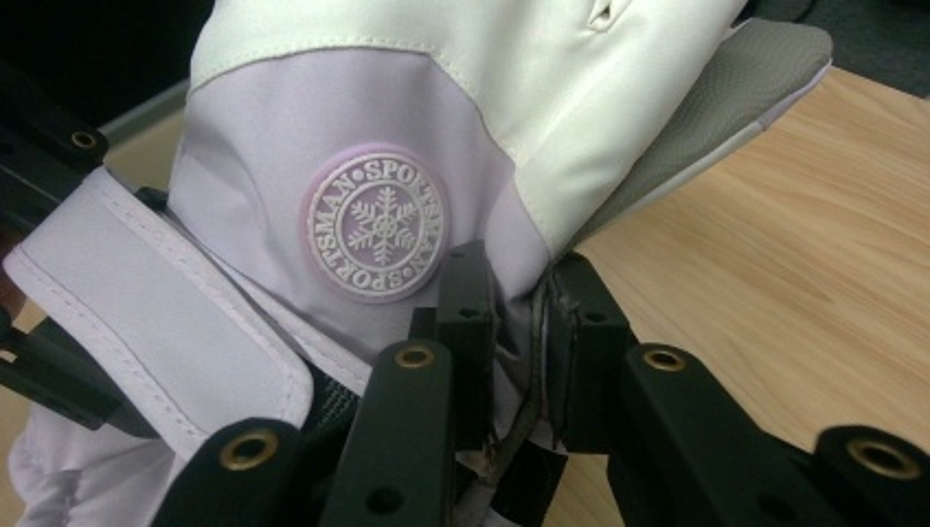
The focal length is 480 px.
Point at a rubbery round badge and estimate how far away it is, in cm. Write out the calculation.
Location: (376, 231)
Endpoints: (375, 146), (375, 301)
Apparent span = 301 - 146 = 155 px
True span ≈ 2.9 cm
Distance = focal length * true span / apparent span = 480 * 2.9 / 155 = 9.0 cm
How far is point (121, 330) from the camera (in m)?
0.092
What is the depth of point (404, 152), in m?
0.087
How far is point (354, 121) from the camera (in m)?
0.083
